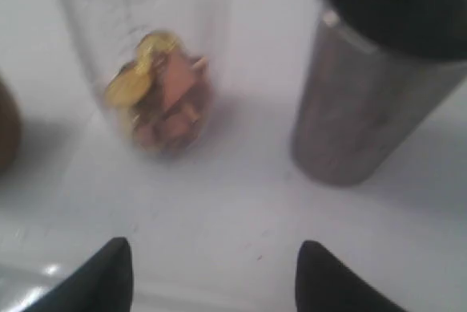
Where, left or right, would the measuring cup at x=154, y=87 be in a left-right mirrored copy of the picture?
right
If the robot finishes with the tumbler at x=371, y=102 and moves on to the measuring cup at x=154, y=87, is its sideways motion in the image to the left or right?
left
